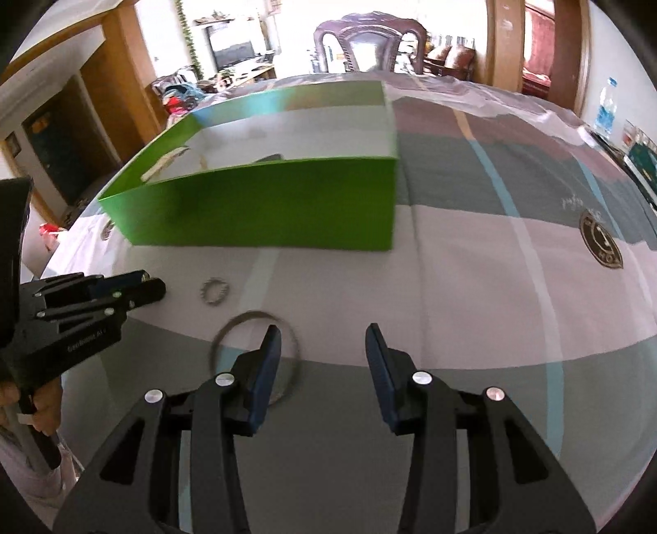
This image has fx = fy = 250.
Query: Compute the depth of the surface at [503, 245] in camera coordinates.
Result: About 16.1 cm.
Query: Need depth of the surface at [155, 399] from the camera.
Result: Its depth is about 6.0 cm.
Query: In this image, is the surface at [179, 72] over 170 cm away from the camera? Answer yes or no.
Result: yes
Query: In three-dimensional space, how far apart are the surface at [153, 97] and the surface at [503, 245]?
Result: That's roughly 353.6 cm.
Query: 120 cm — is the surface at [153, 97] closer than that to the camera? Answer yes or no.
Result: no
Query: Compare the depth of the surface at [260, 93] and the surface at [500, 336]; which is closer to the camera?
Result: Pretty sure it's the surface at [500, 336].
